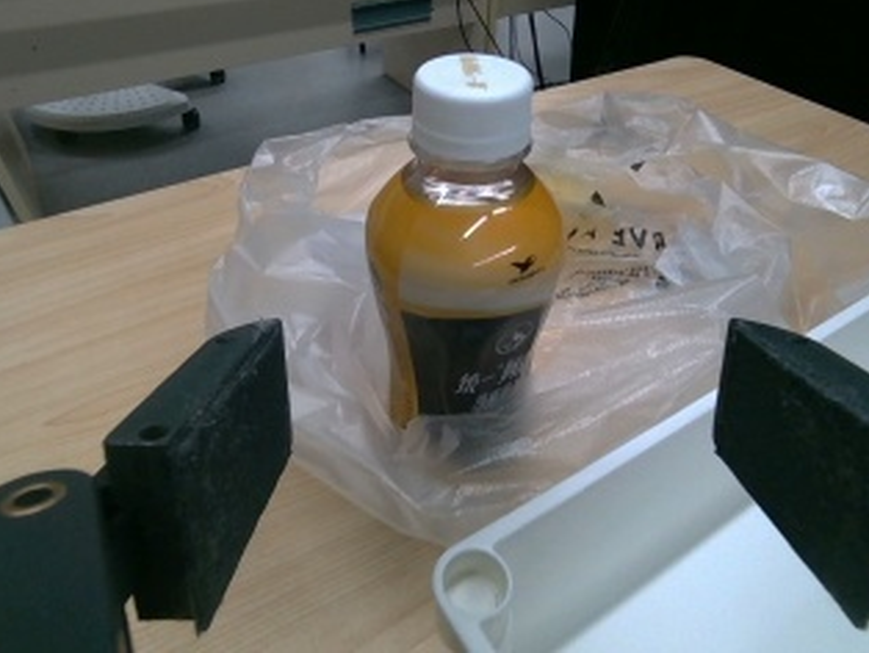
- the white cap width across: 2.9 cm
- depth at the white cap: 14.2 cm
